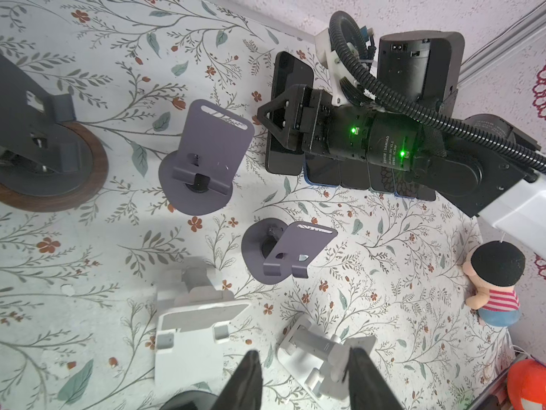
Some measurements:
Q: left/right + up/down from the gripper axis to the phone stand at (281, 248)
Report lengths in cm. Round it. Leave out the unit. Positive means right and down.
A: -3, 6
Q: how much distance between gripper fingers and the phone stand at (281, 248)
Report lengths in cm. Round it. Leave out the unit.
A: 18
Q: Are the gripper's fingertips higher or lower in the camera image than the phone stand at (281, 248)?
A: lower
